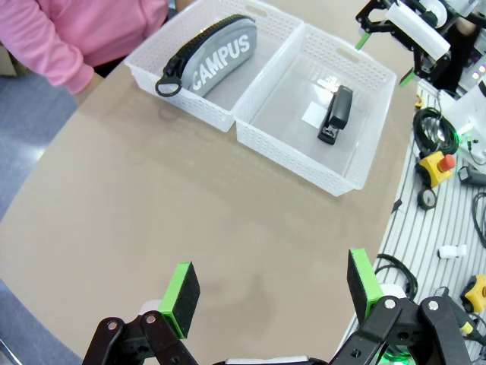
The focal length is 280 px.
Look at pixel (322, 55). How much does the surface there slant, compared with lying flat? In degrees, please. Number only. 84
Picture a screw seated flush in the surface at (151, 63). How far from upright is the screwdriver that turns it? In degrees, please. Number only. 79
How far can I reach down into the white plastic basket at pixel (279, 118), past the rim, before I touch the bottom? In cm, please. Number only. 7.2
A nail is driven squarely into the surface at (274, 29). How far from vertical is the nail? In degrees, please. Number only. 85
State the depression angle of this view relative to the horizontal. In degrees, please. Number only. 69
